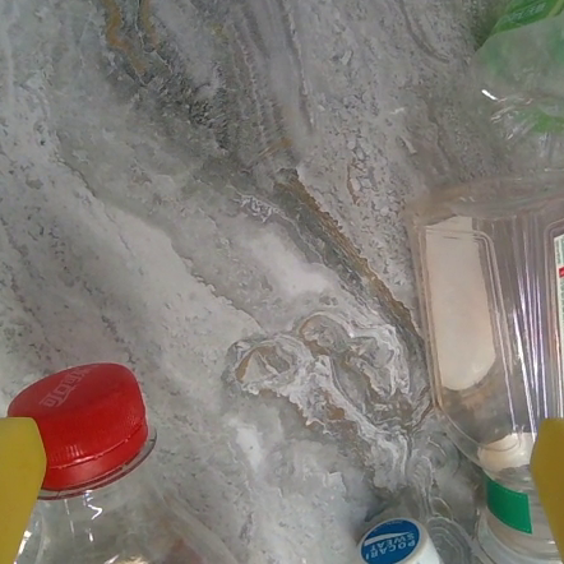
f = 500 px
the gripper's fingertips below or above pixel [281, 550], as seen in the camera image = above
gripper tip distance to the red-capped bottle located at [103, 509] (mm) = 60
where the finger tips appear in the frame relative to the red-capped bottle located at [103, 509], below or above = above
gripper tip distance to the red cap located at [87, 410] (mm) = 46
